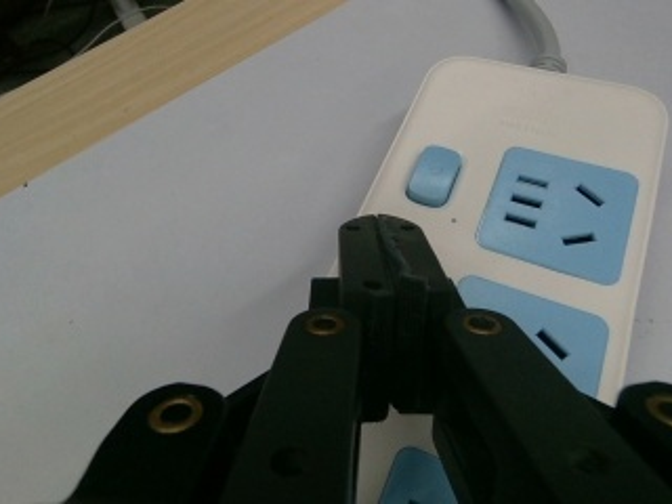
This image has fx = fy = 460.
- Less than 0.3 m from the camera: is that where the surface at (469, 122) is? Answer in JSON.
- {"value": true}
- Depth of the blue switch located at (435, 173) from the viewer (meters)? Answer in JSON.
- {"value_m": 0.126}
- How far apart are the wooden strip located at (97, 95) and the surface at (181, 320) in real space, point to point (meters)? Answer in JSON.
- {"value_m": 0.161}
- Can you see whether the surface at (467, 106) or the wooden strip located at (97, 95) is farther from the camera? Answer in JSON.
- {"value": "wooden strip located at (97, 95)"}
